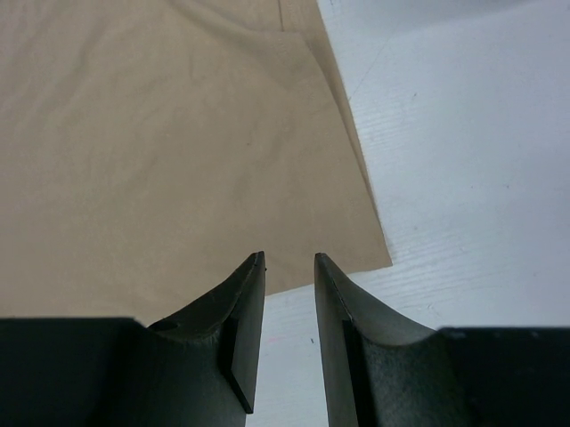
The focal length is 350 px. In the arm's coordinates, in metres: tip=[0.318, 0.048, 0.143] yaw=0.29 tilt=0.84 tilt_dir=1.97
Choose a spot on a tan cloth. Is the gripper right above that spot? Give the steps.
Tan cloth: pixel (159, 133)
Where the gripper would land: (310, 235)
Offset right in the picture ≈ -0.122 m
Offset up in the picture ≈ 0.080 m
Picture right, in the arm's axes = (cos(yaw), sin(yaw)) = (cos(0.29), sin(0.29)) = (0.958, 0.286)
Picture up, in the arm's axes = (-sin(yaw), cos(yaw)) = (-0.286, 0.958)
Move = offset right * picture right + offset up * picture up = -0.122 * (0.958, 0.286) + 0.080 * (-0.286, 0.958) = (-0.140, 0.042) m
New position = tip + move = (0.318, 0.048) + (-0.140, 0.042) = (0.178, 0.090) m
Distance to move = sqrt((-0.140)^2 + 0.042^2) = 0.146 m
Lined up (within 0.02 m)? 0.146 >= 0.02, so no
